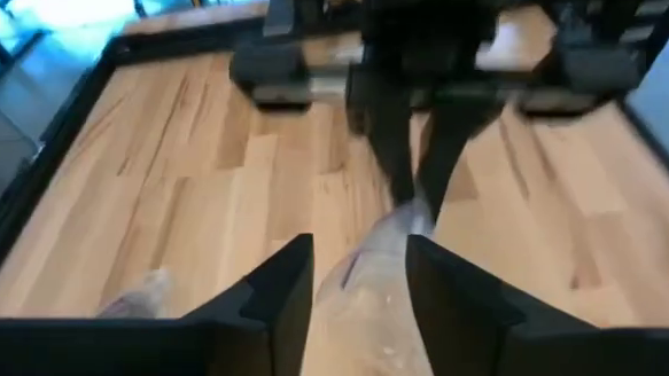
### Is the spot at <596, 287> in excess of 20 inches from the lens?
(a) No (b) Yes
a

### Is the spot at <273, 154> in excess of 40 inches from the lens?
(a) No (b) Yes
a

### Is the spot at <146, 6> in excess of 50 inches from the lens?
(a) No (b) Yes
b

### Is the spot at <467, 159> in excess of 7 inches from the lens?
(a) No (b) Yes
b

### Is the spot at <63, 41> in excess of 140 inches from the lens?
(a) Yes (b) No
b

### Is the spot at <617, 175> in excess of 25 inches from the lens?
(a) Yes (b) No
b

